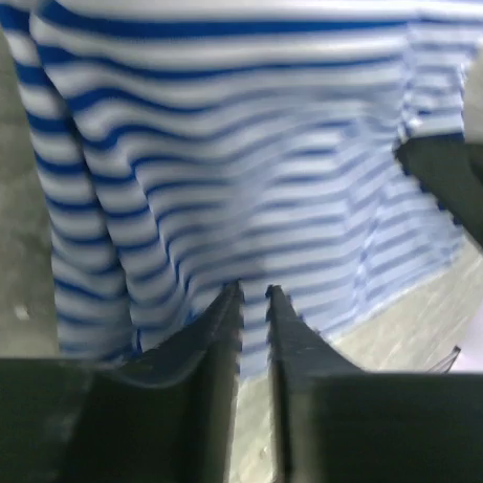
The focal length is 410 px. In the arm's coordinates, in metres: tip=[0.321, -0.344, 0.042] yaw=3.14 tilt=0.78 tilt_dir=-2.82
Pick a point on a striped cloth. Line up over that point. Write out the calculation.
Striped cloth: at (217, 131)
Going straight down, the gripper lands at: (229, 272)
Offset right in the image ≈ -0.001 m
Offset up in the image ≈ 0.056 m
Image right, in the arm's axes = (cos(yaw), sin(yaw)) = (cos(3.14), sin(3.14)) = (-1.000, 0.002)
Image up, in the arm's axes = (-sin(yaw), cos(yaw)) = (-0.002, -1.000)
Move = offset right × image right + offset up × image up = -0.001 × (-1.000, 0.002) + 0.056 × (-0.002, -1.000) = (0.001, -0.056) m
Target = tip + move = (0.321, -0.344) + (0.001, -0.056) = (0.322, -0.400) m
Length of the move = √(0.001² + (-0.056)²) = 0.056 m
Already lined up (within 0.02 m)? 0.056 ≥ 0.02, so no
